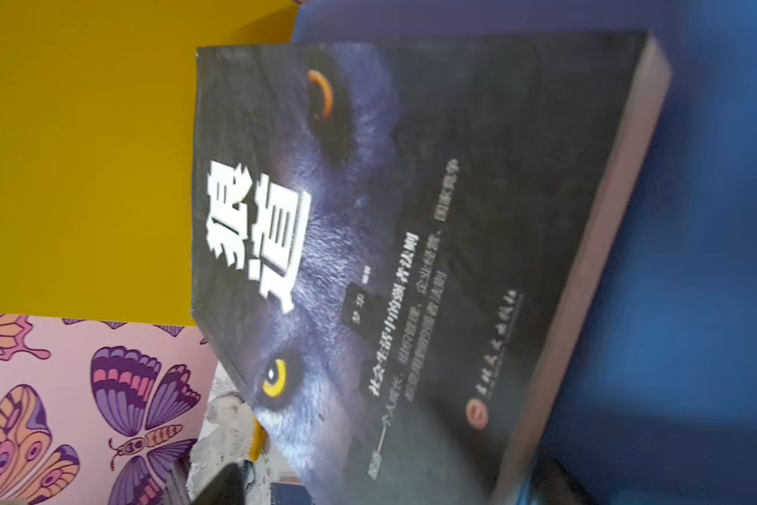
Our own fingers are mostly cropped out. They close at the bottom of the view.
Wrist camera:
(1) What lateral and vertical jog brings the TCP onto the line toward the book at <412, 181> in mm?
Solution: Right: 8 mm, then up: 58 mm.
(2) After going 20 mm forward, am I still short of the book at <412, 181>? (Y/N)
Solution: Y.
